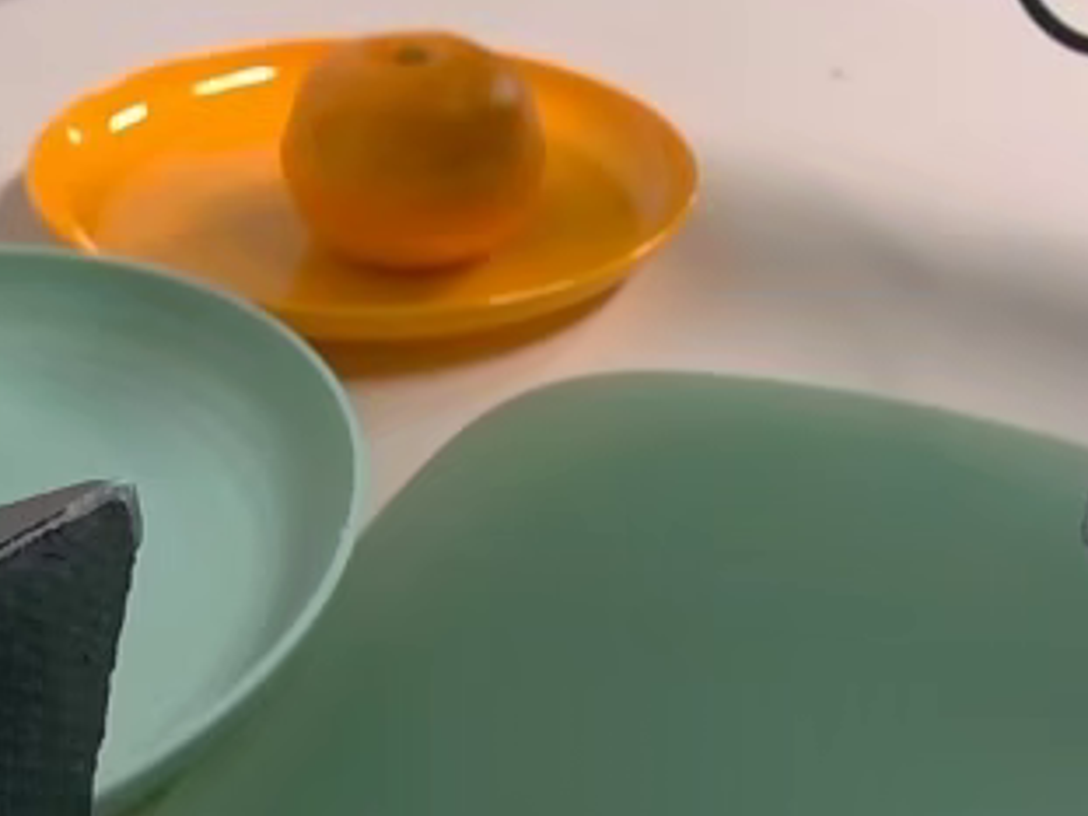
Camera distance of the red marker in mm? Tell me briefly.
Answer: I don't see a red marker.
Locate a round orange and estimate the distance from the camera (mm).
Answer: column 411, row 148, 357 millimeters
